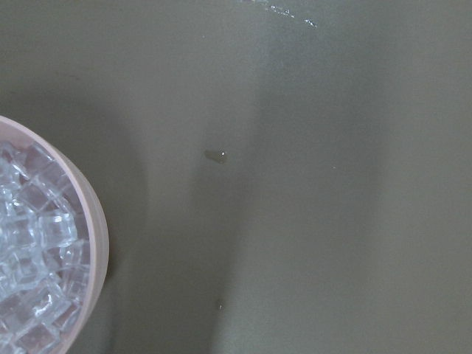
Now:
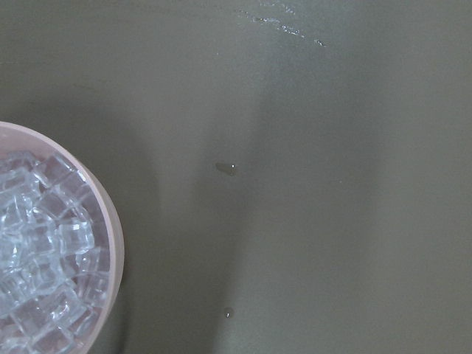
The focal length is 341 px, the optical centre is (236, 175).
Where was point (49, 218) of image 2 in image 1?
[30, 211]
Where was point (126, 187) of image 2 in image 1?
[112, 178]
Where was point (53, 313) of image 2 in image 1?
[36, 309]
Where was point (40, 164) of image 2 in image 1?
[19, 154]
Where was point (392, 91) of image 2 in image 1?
[387, 72]
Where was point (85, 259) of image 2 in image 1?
[69, 252]
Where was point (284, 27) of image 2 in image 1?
[273, 7]
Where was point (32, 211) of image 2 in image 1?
[12, 203]
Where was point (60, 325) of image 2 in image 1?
[43, 321]
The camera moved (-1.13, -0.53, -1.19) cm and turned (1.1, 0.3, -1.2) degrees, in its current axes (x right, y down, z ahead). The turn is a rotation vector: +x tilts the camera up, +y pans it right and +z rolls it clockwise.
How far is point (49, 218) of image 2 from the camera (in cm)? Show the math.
Same point in image 1: (30, 211)
Lens distortion: small
Corrected for the turn = (30, 211) rotated by (-1.1, -0.3, 1.2) degrees = (26, 213)
Shift in x = 26 - 49 = -23 px
Pixels from centre = 26 - 236 = -210 px
Depth = (focal length × move right - pixels from centre × move ahead) / shift = (341 × (-1.13) - (-210) × (-1.19)) / (-23) = (-385.33 - 249.9) / (-23) = -635.23 / (-23) = 27.6 cm
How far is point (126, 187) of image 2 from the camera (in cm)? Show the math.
Same point in image 1: (112, 178)
Lens distortion: small
Corrected for the turn = (112, 178) rotated by (-1.1, -0.3, 1.2) degrees = (110, 182)
Shift in x = 110 - 126 = -16 px
Pixels from centre = 110 - 236 = -126 px
Depth = (focal length × move right - pixels from centre × move ahead) / shift = (341 × (-1.13) - (-126) × (-1.19)) / (-16) = (-385.33 - 149.94) / (-16) = -535.27 / (-16) = 33.5 cm
